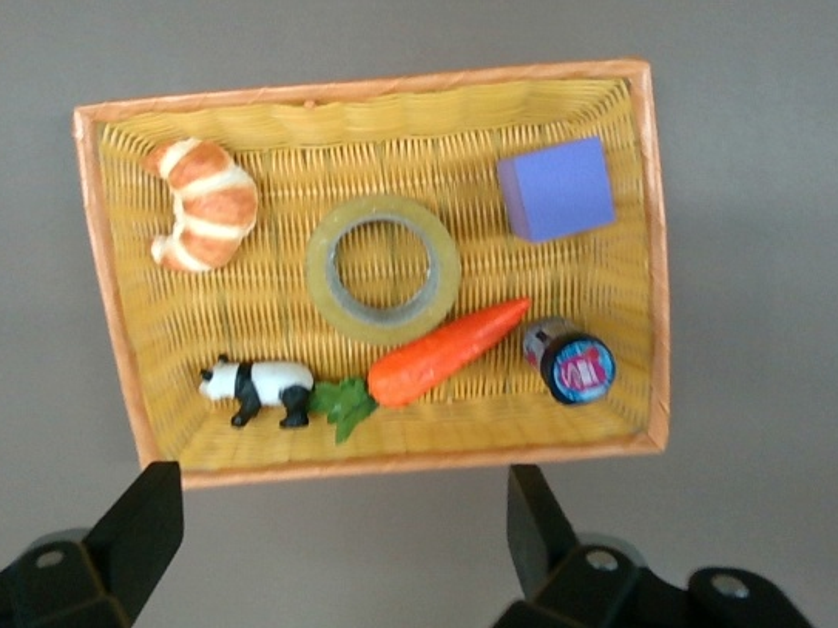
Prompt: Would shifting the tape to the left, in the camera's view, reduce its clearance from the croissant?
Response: Yes.

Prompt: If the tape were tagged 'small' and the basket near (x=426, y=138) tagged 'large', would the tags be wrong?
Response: No.

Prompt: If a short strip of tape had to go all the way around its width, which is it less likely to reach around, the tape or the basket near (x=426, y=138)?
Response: The basket.

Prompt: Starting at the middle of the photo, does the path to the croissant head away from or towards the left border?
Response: Towards.

